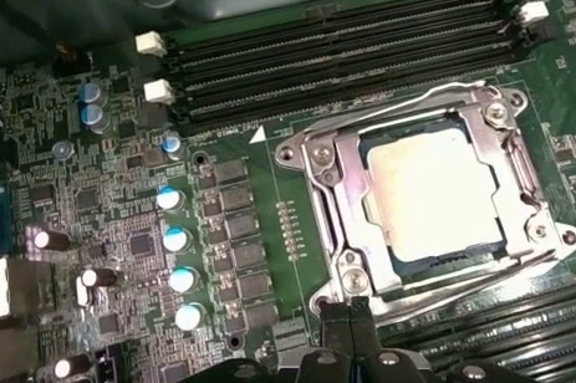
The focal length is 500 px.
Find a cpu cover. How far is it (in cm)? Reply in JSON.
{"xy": [339, 203], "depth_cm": 17.8}
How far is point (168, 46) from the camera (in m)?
0.186
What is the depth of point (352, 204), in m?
0.177
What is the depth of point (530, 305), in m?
0.172
